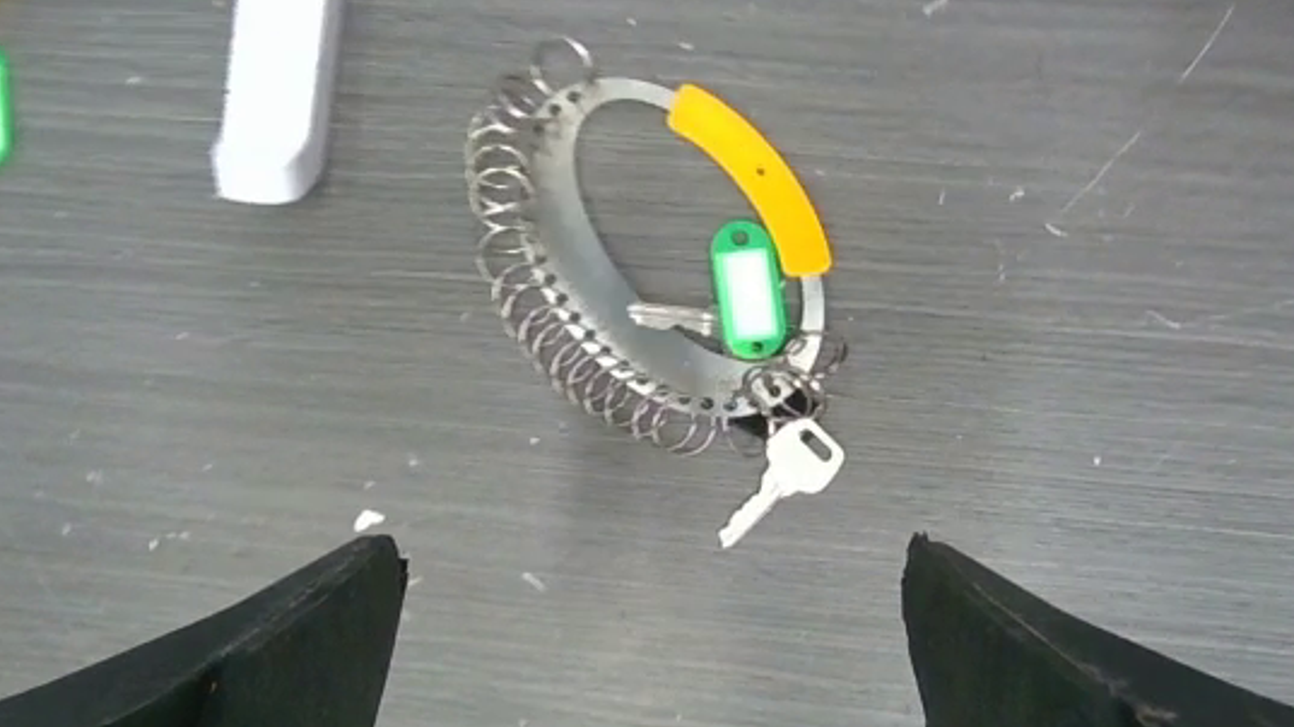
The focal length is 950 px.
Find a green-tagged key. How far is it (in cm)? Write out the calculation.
Position in the image: (748, 273)
Endpoints: (740, 221), (758, 360)
Size in the image = √((758 - 740)² + (360 - 221)²) = 140 px
Physical size ≈ 4.9 cm
Distance = focal length · physical size / size in the image = 950 · 4.9 / 140 = 33.2 cm
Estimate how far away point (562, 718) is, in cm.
34.0
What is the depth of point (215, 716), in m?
0.090
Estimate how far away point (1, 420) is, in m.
0.353
